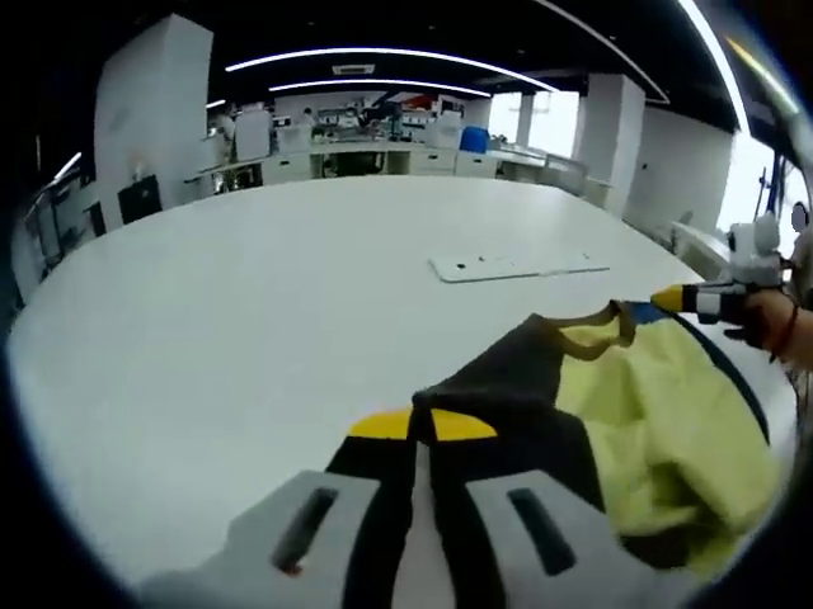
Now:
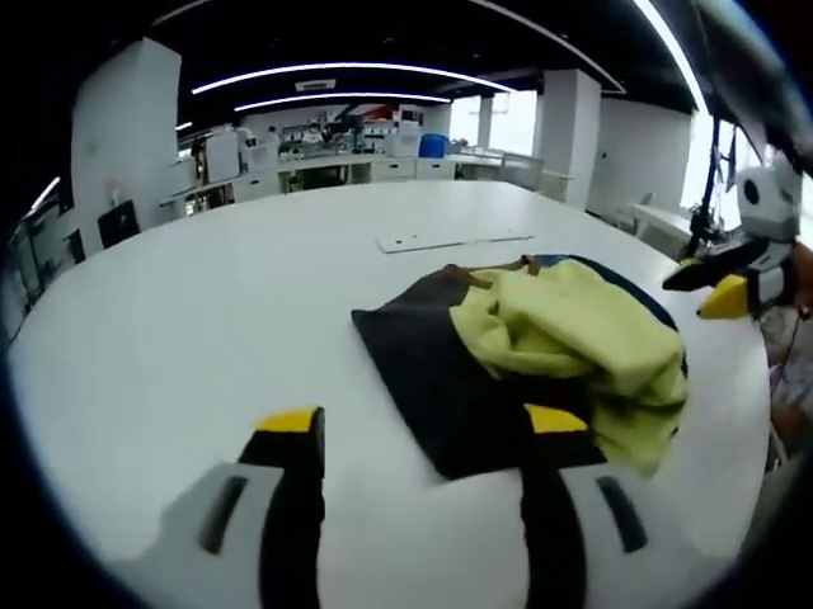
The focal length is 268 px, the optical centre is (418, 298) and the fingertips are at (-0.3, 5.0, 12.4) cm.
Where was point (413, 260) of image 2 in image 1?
[480, 292]
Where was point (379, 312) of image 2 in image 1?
[456, 399]
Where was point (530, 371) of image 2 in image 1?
[664, 529]
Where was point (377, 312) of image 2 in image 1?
[454, 399]
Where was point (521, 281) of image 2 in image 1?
[646, 369]
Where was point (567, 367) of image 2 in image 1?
[688, 520]
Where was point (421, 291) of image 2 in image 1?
[502, 362]
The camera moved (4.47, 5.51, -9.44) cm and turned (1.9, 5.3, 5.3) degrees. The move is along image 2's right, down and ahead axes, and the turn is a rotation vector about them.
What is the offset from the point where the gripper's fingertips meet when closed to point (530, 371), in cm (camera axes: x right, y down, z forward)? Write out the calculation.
In image 1: (664, 529)
Lens distortion: too large to triangulate
Estimated depth ≈ 14.8 cm
Right of the camera ≈ 6.8 cm
Down from the camera ≈ 4.4 cm
From the fingertips = (right, down, depth) − fingertips = (6.8, 4.4, 14.8) − (-0.3, 5.0, 12.4) = (7.1, -0.6, 2.4) cm
Between the fingers? no
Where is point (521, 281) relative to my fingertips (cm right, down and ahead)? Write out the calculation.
In image 1: (646, 369)
Lens distortion: too large to triangulate
Estimated depth ≈ 20.7 cm
Right of the camera ≈ 8.4 cm
Down from the camera ≈ -1.4 cm
From the fingertips = (right, down, depth) − fingertips = (8.4, -1.4, 20.7) − (-0.3, 5.0, 12.4) = (8.7, -6.4, 8.3) cm
Between the fingers? no
